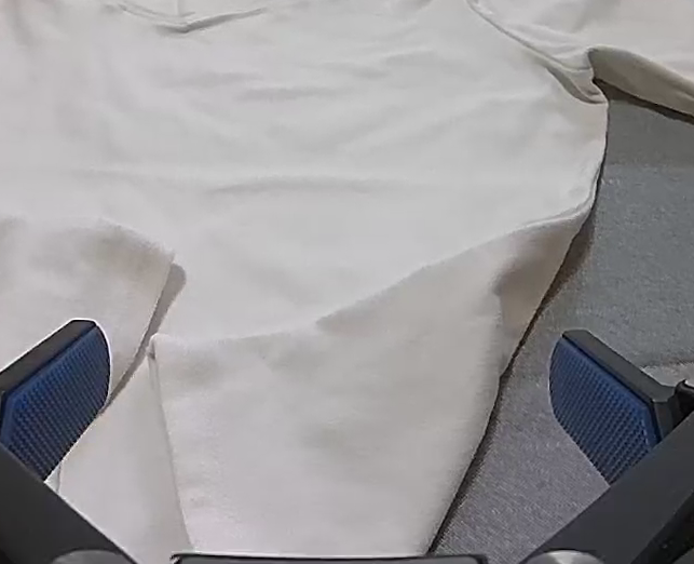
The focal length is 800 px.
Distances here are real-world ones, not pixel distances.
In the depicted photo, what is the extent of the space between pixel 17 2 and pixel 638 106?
1.359ft

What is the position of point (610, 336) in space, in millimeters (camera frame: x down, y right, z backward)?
(26, 113, -335)

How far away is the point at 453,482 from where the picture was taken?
28.9 cm

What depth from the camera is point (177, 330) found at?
338mm

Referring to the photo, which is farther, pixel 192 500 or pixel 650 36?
pixel 650 36

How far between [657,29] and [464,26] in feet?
0.43

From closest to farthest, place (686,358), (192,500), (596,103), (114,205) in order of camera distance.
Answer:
(192,500) → (686,358) → (114,205) → (596,103)

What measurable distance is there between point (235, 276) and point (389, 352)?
3.25 inches

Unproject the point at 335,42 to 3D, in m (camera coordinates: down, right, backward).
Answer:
(-0.145, -0.007, -0.477)

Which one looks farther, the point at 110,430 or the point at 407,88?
the point at 407,88

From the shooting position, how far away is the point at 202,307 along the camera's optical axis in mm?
346

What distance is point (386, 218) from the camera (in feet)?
1.24

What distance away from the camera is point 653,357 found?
32.7 centimetres

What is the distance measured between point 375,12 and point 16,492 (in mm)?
472

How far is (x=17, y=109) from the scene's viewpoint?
43.1 cm

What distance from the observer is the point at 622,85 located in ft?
1.44

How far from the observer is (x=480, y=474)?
29.5 centimetres

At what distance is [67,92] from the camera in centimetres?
44.2

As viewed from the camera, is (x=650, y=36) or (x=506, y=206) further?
(x=650, y=36)

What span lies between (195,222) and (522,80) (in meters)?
0.21

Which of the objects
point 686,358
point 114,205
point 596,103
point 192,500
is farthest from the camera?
point 596,103

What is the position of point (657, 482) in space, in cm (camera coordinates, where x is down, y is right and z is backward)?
(2.0, 3.0, -7.3)

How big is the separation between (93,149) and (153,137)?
33 mm
